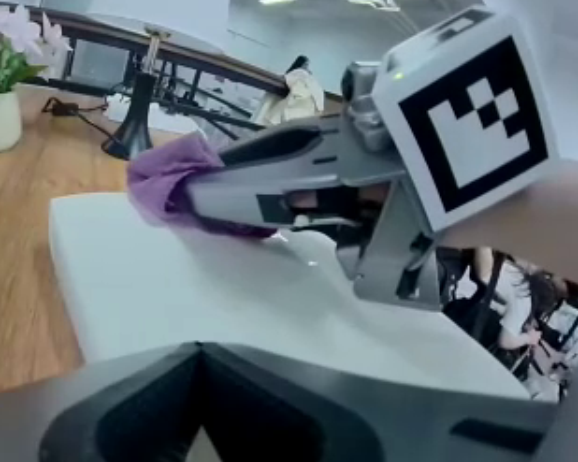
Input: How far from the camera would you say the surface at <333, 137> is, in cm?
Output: 15.5
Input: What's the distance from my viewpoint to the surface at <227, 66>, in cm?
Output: 87.1
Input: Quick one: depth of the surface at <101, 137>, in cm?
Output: 39.8
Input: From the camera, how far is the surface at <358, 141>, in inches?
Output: 5.5
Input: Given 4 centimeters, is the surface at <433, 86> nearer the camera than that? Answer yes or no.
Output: No
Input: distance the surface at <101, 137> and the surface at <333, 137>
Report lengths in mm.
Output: 435
